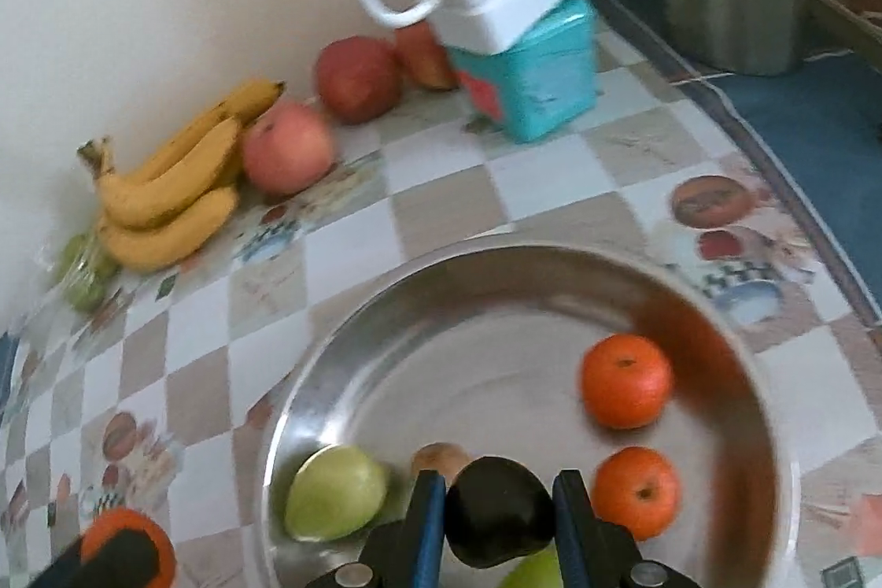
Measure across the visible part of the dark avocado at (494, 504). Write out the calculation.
Physical span ≈ 2.7 cm
Edges: (479, 458), (512, 559)
Span in pixels = √((512 − 479)² + (559 − 458)²) = 106 px
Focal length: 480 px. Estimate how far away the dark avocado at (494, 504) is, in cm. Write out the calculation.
Distance from the camera = focal length × physical span / span in pixels = 480 × 2.7 / 106 = 12.2 cm
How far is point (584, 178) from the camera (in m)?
0.274
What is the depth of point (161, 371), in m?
0.300
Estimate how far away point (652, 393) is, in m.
0.186
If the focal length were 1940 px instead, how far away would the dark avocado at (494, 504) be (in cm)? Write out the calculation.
Distance from the camera = focal length × physical span / span in pixels = 1940 × 2.7 / 106 = 49.4 cm
